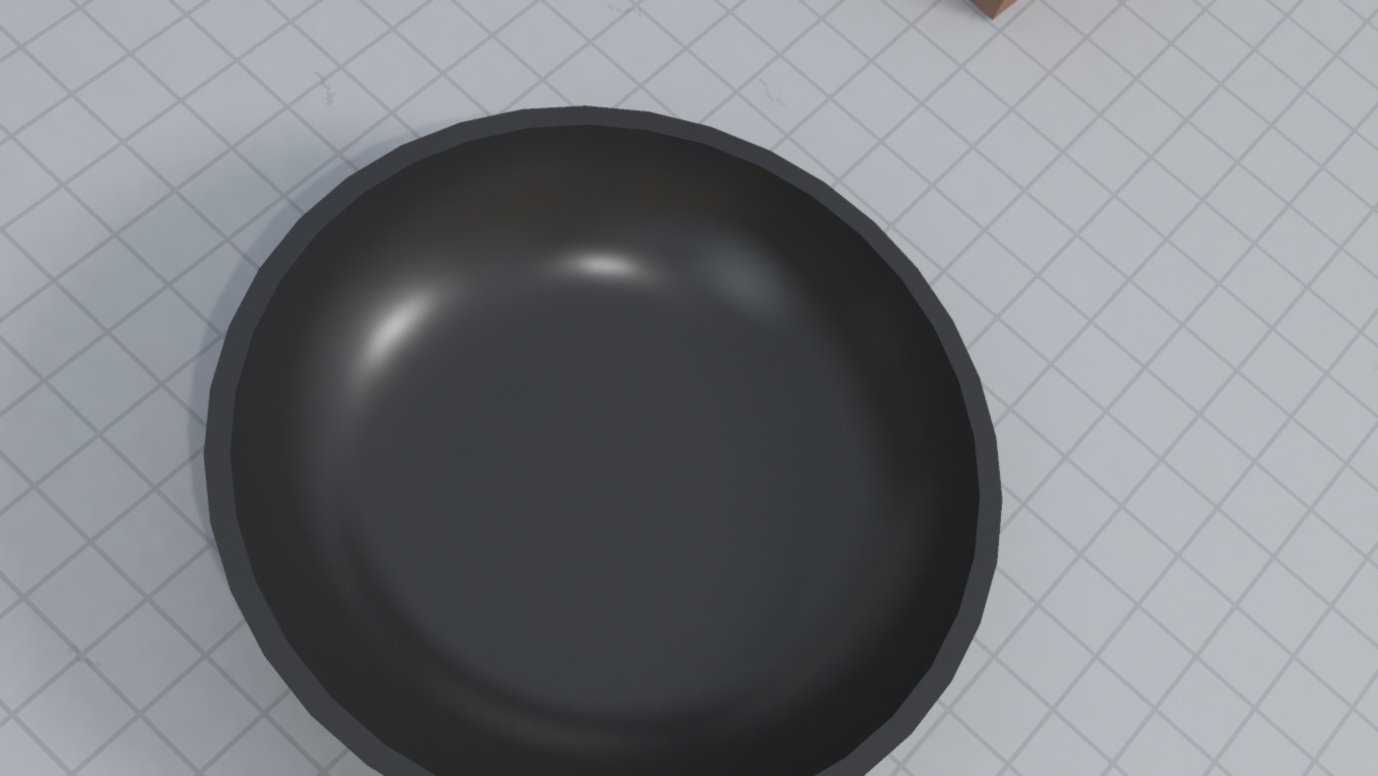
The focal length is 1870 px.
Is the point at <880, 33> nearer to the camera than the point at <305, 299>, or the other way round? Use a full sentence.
Of the point at <305, 299> and the point at <880, 33>, the shallower in depth is the point at <305, 299>.
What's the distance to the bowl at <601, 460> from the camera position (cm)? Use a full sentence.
The bowl at <601, 460> has a depth from the camera of 24.7 centimeters.
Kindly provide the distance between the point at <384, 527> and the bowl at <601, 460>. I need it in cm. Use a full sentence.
The straight-line distance between the point at <384, 527> and the bowl at <601, 460> is 3.0 centimeters.
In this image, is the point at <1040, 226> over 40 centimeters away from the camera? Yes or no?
no
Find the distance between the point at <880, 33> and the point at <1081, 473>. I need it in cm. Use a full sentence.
Measured in 3D, the distance from the point at <880, 33> to the point at <1081, 473> is 7.7 centimeters.
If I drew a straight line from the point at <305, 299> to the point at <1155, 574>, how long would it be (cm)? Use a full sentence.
The distance of the point at <305, 299> from the point at <1155, 574> is about 12.2 centimeters.
